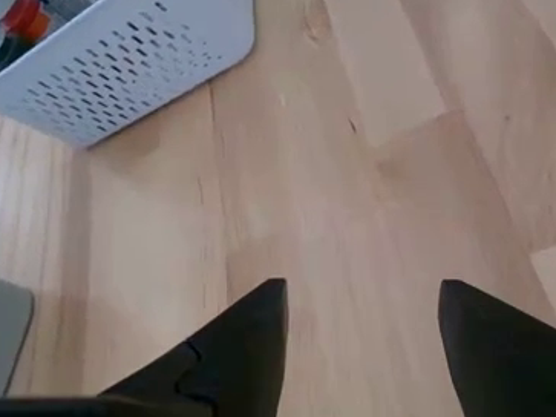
Operator: The spot at (66,235) — depth?
Robot: 0.371 m
Operator: Where along the depth axis is the spot at (426,8), counting from the camera?
Robot: 0.263 m
Operator: what is distance of the spot at (8,275) to the camera
Robot: 0.395 m
Operator: If I drew a straight line from the spot at (66,235) to the spot at (426,8), how long would it be?
Robot: 0.286 m
Operator: From the camera's point of view, which is nearer: the spot at (135,131) or the spot at (193,14)?
Robot: the spot at (193,14)
Operator: At what distance from the camera does the spot at (515,115) appear?
Robot: 0.209 m
Operator: What's the distance from my viewpoint to the spot at (444,83)?
Robot: 0.237 m
